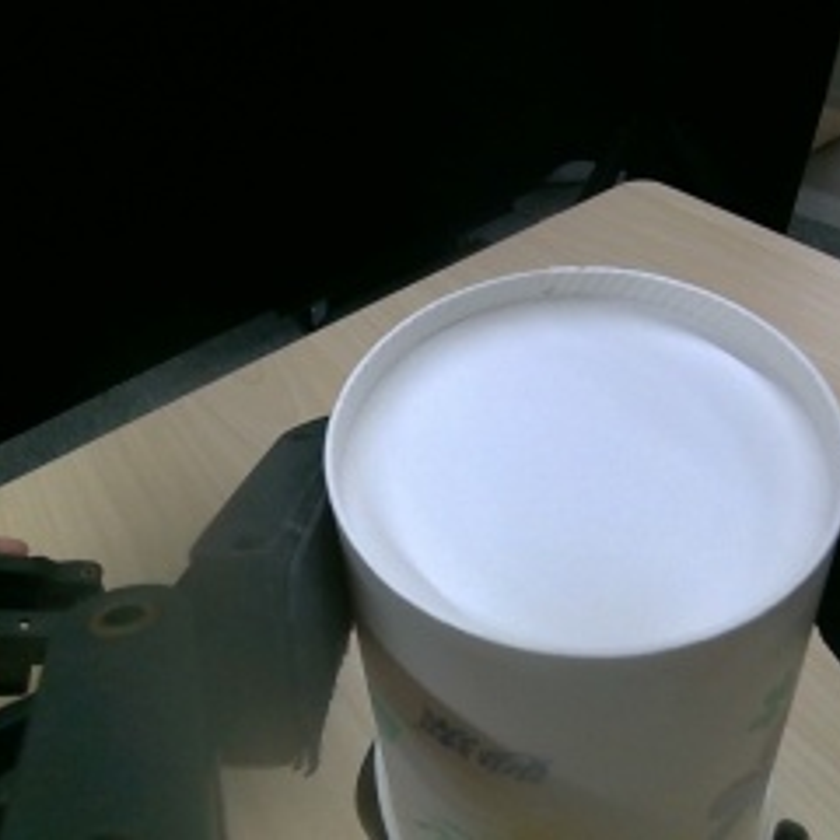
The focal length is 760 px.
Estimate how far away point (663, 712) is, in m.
0.070
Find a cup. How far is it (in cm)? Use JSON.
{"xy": [586, 460], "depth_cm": 8.3}
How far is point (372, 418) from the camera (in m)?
0.087
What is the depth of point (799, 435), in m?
0.084
